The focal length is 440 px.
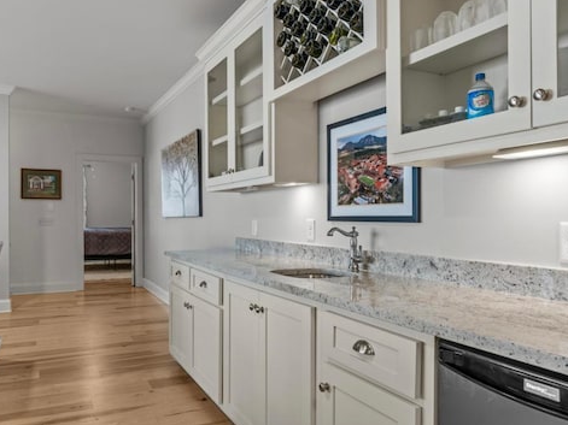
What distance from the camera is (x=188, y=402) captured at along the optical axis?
2619 millimetres

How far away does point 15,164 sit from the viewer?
572 cm

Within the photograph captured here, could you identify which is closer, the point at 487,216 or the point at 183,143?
the point at 487,216

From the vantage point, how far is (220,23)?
329 centimetres

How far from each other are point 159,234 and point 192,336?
126 inches

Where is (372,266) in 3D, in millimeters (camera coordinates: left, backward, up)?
(-408, -2125, -255)

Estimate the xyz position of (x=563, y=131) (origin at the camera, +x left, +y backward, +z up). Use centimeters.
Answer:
(-67, -113, 20)

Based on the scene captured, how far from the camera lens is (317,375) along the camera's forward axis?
1.61 meters

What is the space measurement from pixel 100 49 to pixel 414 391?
12.1 ft

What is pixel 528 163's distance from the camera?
153cm

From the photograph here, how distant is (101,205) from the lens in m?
10.2

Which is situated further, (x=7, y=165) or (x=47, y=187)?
(x=47, y=187)

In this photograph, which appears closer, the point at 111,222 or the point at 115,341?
the point at 115,341

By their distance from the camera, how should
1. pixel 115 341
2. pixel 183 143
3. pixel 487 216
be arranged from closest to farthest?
pixel 487 216 < pixel 115 341 < pixel 183 143

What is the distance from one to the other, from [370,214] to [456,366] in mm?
1123

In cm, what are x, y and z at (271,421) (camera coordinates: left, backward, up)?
(6, -192, -91)

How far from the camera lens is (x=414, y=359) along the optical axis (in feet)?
3.94

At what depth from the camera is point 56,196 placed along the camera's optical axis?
5961mm

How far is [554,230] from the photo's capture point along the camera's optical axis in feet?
4.79

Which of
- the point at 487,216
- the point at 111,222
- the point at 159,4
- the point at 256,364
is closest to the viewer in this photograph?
the point at 487,216

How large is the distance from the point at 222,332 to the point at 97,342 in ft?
6.41

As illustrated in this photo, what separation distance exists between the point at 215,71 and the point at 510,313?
2.47 meters

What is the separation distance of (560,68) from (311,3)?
3.94ft
